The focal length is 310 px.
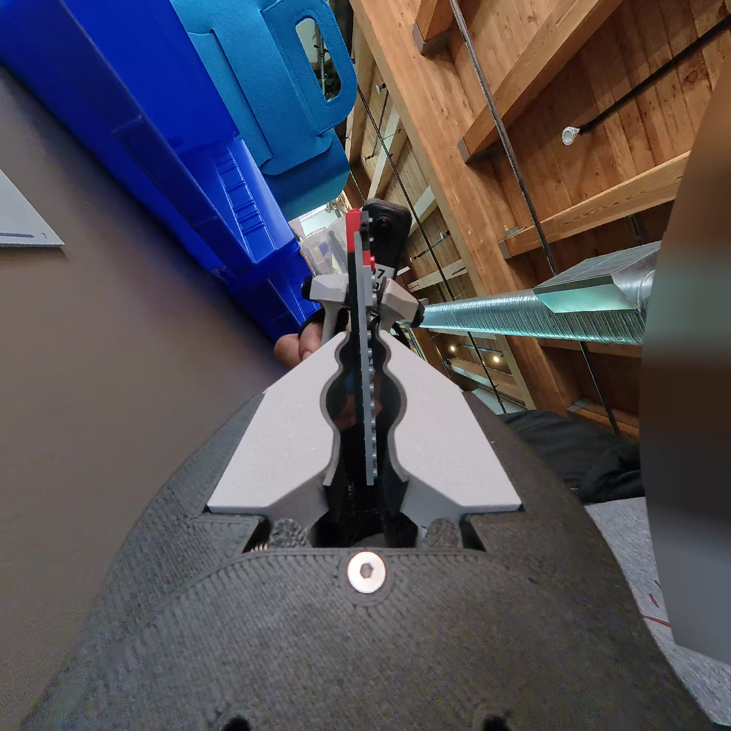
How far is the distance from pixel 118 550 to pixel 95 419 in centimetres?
4.9

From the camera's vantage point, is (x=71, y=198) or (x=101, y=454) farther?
(x=71, y=198)

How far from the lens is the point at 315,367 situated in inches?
4.21

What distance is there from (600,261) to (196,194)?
2537 mm

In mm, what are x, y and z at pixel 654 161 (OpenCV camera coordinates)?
(2043, -1440, 2166)

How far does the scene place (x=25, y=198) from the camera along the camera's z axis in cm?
14.0

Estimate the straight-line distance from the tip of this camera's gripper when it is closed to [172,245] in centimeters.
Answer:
24.2

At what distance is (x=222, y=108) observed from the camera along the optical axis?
0.431m

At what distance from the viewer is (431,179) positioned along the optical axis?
3768 millimetres

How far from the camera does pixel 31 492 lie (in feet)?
0.283

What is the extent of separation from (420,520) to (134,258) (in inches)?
9.51

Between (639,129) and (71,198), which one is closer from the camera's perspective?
(71,198)

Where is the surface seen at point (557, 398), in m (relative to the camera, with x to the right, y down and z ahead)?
(2.630, 0.457, 4.207)

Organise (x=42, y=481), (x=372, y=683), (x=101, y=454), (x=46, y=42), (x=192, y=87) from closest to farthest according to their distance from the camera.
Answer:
(x=372, y=683) → (x=42, y=481) → (x=101, y=454) → (x=46, y=42) → (x=192, y=87)

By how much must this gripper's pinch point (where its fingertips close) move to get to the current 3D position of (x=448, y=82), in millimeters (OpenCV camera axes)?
(946, -3218, 3352)

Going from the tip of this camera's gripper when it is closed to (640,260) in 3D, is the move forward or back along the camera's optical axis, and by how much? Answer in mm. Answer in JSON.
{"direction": "forward", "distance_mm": 1530}

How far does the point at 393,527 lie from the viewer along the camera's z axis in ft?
0.819

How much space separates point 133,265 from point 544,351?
4.641 meters

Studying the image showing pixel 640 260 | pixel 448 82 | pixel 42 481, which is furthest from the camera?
pixel 448 82

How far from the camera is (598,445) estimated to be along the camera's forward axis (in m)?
0.344

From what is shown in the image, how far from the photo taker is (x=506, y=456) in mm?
75

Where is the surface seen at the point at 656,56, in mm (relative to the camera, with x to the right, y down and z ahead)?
(1808, -1920, 1906)

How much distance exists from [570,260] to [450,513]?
3974mm

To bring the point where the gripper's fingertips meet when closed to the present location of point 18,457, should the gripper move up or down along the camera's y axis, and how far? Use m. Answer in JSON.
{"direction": "down", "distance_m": 0.042}

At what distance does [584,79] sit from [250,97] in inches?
122.94

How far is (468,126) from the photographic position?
11.755ft

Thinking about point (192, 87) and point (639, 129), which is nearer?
point (192, 87)
